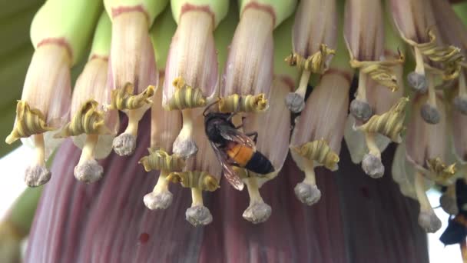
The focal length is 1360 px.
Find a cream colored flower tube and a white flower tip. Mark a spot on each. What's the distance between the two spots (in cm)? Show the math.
Cream colored flower tube: pixel (93, 109), depth: about 31.0 cm
White flower tip: pixel (158, 200), depth: about 30.7 cm
Difference in the image plane: about 2.5 cm
Depth difference = 31.0 - 30.7 = 0.3 cm
Straight-line distance = sqrt(difference in the image plane^2 + depth difference^2) = sqrt(2.5^2 + 0.3^2) = 2.5 cm
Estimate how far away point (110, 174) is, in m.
0.336
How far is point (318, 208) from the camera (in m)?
0.328
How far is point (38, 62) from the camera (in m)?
0.319
